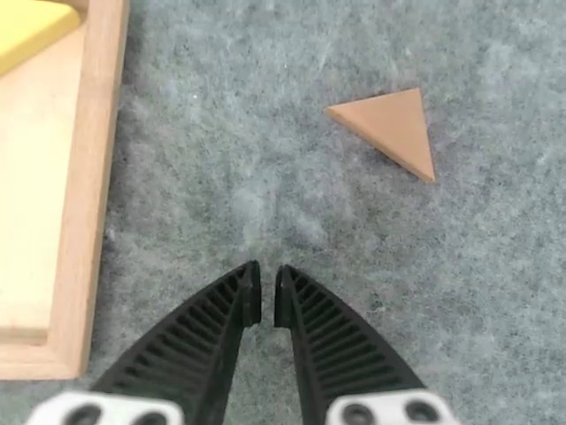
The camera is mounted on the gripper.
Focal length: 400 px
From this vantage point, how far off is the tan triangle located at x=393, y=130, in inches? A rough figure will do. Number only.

6

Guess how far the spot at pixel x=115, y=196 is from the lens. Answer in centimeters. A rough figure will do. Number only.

13

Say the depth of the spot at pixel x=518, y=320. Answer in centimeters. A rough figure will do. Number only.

16

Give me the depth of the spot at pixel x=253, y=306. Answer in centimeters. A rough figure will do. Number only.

12

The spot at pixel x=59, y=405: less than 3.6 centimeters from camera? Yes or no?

No.

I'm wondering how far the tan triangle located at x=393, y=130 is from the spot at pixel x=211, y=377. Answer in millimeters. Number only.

102

